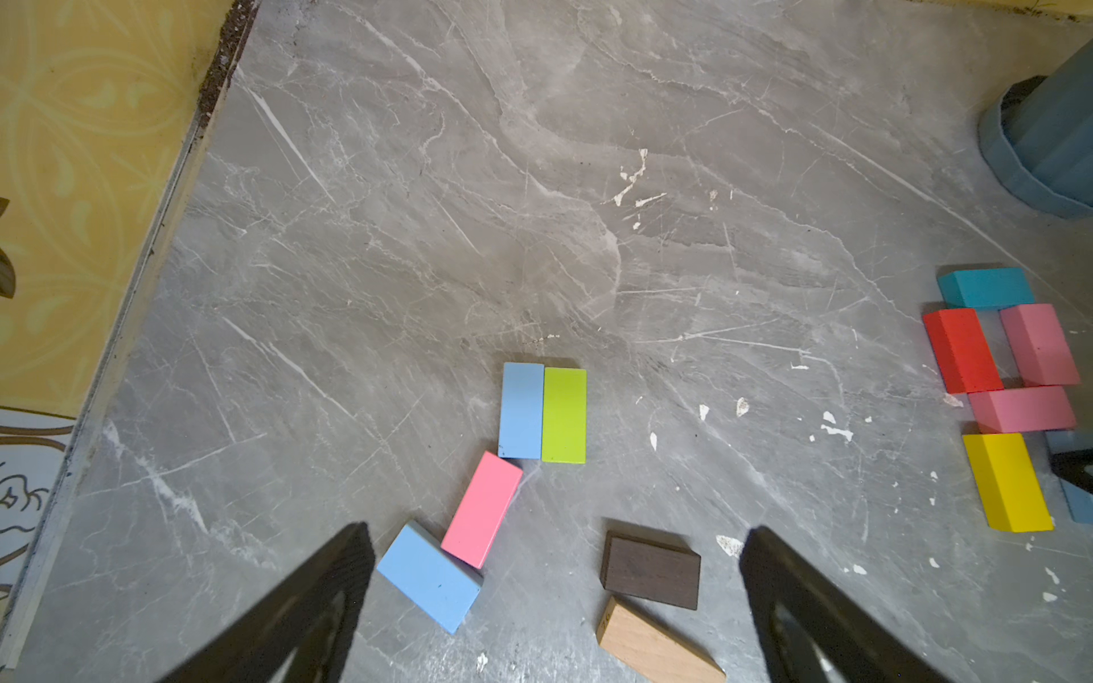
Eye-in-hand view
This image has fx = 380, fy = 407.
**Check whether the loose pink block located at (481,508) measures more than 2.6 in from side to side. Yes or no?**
No

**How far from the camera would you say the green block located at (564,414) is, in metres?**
0.263

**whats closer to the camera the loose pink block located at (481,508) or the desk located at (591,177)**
loose pink block

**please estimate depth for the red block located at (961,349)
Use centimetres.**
29.2

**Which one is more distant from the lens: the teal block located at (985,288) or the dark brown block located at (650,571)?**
teal block

